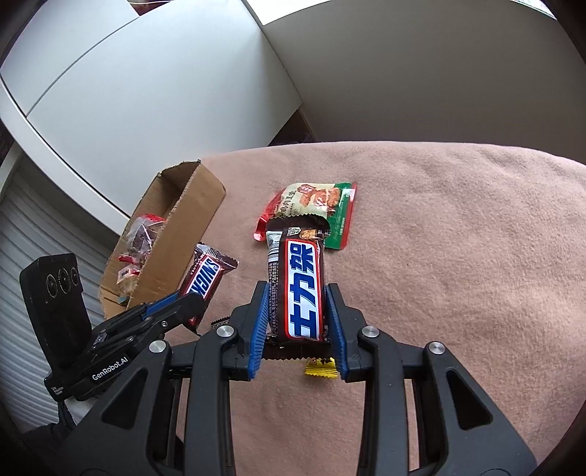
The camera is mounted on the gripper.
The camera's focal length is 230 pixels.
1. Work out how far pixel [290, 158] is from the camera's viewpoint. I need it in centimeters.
29.4 cm.
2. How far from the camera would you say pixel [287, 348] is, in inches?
4.1 in.
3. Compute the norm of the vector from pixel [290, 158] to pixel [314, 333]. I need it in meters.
0.243 m.
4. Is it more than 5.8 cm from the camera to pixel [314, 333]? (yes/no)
Yes.
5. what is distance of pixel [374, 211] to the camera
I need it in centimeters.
19.4 cm.
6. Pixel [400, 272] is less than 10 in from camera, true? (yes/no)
Yes.
